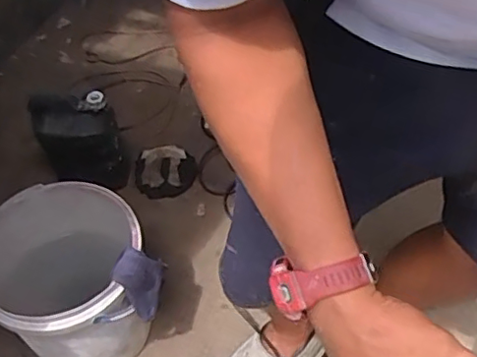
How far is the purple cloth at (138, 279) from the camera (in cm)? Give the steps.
Edge pixels: (112, 269), (159, 297)
True span ≈ 9.6 cm
Apparent span = √((159 − 112)² + (297 − 269)²) = 55 px
Focal length ≈ 580 px
Distance from the camera = focal length × true span ÷ apparent span = 580 × 9.6 ÷ 55 = 101.2 cm
